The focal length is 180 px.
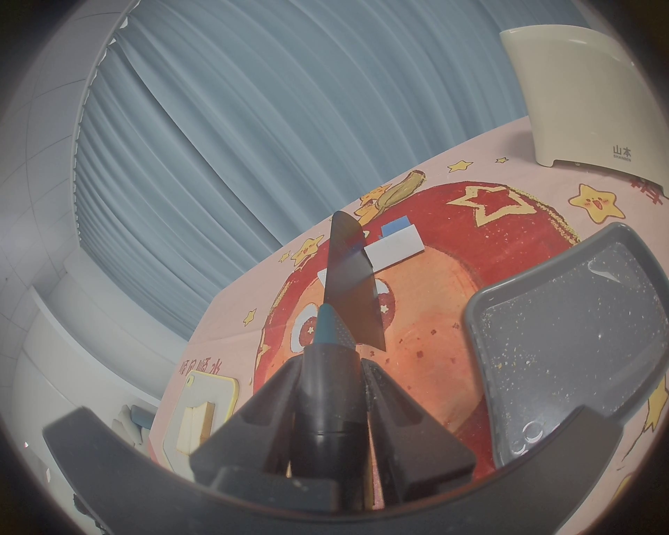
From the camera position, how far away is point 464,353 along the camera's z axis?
0.09m

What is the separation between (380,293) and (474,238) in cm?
10.1

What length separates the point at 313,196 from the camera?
2.917ft

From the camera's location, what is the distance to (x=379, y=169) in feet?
2.48

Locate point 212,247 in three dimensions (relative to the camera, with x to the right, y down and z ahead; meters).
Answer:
(-0.871, -0.148, 1.149)

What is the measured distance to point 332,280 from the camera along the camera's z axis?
0.11 meters

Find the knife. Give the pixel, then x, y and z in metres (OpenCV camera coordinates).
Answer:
(353, 286), at (0.014, 0.013, 0.129)

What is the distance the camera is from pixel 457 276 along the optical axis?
0.13 m

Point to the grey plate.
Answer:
(571,328)

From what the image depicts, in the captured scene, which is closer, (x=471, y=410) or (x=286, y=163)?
(x=471, y=410)

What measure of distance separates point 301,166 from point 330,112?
0.28 m

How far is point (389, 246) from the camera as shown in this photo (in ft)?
0.56

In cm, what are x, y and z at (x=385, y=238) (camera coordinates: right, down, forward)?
(5.0, -2.8, 17.2)

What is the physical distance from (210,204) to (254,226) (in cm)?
31.0

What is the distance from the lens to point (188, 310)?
1787mm

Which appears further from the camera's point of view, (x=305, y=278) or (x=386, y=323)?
(x=305, y=278)

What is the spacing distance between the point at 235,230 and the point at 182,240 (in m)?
0.57

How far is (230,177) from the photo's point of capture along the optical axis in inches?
31.21

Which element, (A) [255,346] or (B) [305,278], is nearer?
(A) [255,346]
